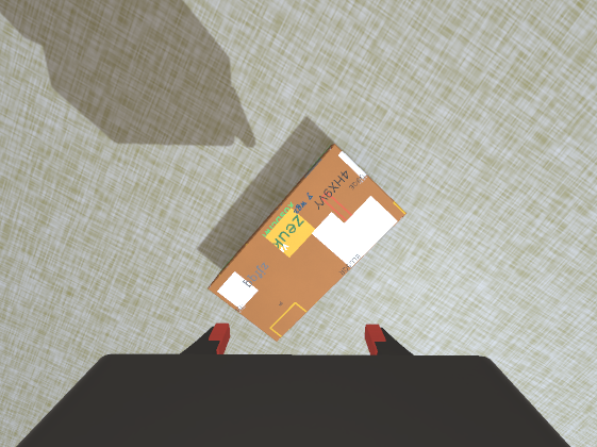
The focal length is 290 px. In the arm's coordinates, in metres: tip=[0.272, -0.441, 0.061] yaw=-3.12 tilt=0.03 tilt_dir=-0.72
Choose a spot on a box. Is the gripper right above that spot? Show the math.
Box: at (307, 244)
Spot straight below the gripper: (301, 251)
Gap right in the picture ~ 0.004 m
Gap up in the picture ~ 0.006 m
Picture right, in the arm's axes = (cos(yaw), sin(yaw)) = (cos(-3.12), sin(-3.12)) = (-1.000, -0.022)
Picture up, in the arm's axes = (-sin(yaw), cos(yaw)) = (0.022, -1.000)
Move = gap right * picture right + gap up * picture up = 0.004 * (-1.000, -0.022) + 0.006 * (0.022, -1.000) = (-0.004, -0.006) m
Target = tip + move = (0.272, -0.441) + (-0.004, -0.006) = (0.268, -0.447) m
Length of the move = sqrt((-0.004)**2 + (-0.006)**2) = 0.007 m
Lined up (within 0.02 m)? 0.007 < 0.02, so yes
